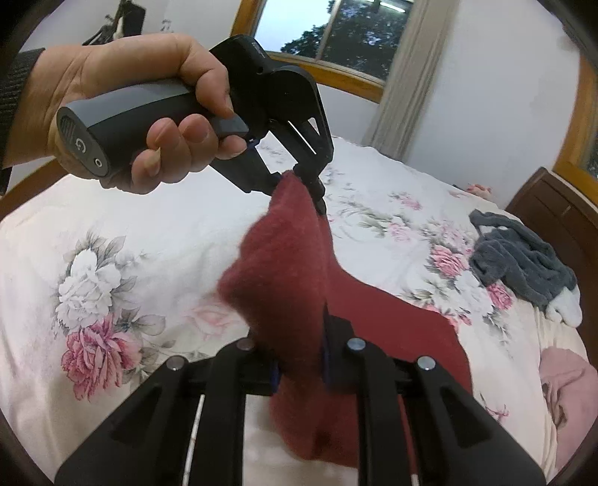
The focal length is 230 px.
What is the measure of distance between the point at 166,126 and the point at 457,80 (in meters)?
2.041

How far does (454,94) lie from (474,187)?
762 millimetres

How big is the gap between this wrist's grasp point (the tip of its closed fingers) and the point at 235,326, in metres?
0.163

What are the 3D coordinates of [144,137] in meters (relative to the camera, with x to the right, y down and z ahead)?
(-0.076, -0.053, 0.084)

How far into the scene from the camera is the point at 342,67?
54.33 inches

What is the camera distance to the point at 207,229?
0.384m

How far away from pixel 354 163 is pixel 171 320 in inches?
33.44

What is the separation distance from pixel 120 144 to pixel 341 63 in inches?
76.65

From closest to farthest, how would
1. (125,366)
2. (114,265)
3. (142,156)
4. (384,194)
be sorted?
(142,156) < (125,366) < (114,265) < (384,194)

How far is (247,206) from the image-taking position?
477mm

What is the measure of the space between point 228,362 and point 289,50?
213.6 centimetres

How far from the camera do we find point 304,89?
0.126 meters

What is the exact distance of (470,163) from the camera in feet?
4.672

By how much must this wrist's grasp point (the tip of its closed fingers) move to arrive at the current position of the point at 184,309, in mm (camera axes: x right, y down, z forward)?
(-144, 43, 121)

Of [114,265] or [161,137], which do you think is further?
[114,265]

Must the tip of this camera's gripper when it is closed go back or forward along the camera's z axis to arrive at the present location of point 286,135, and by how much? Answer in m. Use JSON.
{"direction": "forward", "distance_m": 0.032}

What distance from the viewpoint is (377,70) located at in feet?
4.333

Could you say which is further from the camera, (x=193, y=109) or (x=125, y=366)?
(x=125, y=366)

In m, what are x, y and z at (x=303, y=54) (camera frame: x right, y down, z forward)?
(0.024, -1.567, 1.398)

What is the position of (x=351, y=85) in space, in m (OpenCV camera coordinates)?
(0.386, -1.207, 1.394)

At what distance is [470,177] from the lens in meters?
1.479

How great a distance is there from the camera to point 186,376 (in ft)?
0.202

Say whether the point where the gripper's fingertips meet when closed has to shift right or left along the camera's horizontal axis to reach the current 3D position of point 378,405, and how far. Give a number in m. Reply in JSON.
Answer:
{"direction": "right", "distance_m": 0.020}

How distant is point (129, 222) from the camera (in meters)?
0.320

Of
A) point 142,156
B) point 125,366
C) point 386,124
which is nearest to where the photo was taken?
point 142,156

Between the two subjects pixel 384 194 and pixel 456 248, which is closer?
pixel 456 248

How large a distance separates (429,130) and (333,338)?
6.285ft
